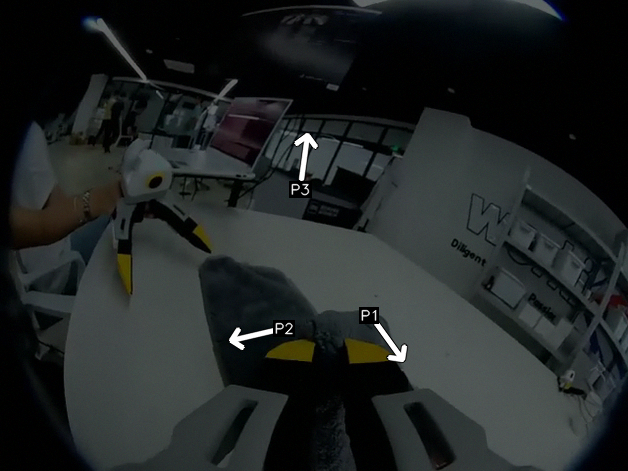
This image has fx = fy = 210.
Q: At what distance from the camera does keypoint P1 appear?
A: approximately 30 cm
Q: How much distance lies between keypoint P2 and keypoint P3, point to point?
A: approximately 596 cm
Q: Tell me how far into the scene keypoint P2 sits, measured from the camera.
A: approximately 21 cm
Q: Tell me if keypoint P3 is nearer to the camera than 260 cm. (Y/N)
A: N
